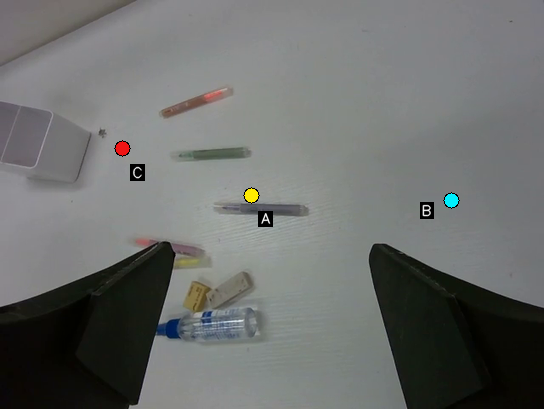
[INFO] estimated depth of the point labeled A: 0.415 meters
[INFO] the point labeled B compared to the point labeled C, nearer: the point labeled B
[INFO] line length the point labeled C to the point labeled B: 0.461 meters
